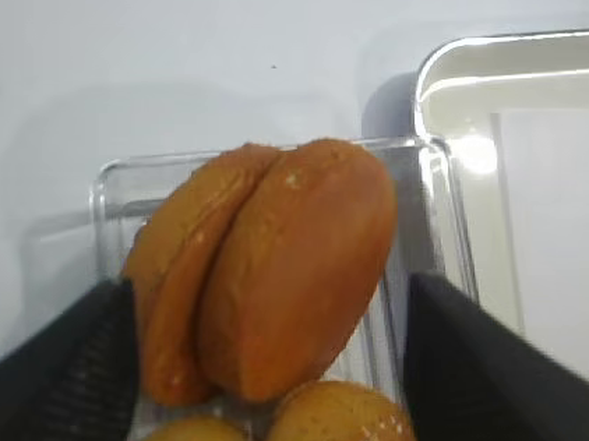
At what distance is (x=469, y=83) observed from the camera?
322 mm

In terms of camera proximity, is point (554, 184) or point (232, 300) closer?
point (232, 300)

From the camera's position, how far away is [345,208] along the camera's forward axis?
23.5cm

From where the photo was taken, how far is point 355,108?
310 mm

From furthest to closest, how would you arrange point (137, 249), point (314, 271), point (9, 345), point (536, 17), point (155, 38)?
1. point (536, 17)
2. point (155, 38)
3. point (9, 345)
4. point (314, 271)
5. point (137, 249)

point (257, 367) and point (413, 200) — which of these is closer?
point (257, 367)

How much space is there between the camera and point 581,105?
33.1 centimetres

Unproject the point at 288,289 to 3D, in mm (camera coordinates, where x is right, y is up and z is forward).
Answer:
(-2, -22, 218)

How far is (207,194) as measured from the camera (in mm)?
206

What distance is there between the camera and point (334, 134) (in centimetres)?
30.6

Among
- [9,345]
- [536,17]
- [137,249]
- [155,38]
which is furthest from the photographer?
[536,17]

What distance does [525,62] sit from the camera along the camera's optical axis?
1.054 ft

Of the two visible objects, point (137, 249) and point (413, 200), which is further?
point (413, 200)

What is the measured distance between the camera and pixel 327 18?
315 mm

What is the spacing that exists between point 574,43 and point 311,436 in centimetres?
21.1

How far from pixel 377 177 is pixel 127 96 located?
0.117m

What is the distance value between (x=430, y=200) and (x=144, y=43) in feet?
0.463

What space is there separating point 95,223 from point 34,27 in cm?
9.0

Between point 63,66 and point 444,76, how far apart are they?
6.73 inches

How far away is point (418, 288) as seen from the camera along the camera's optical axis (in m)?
0.115

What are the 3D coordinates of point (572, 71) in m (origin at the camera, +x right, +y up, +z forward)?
(0.133, 0.071, 0.333)

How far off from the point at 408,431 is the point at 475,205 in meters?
0.113

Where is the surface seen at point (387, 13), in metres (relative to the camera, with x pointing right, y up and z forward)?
(0.044, 0.098, 0.321)
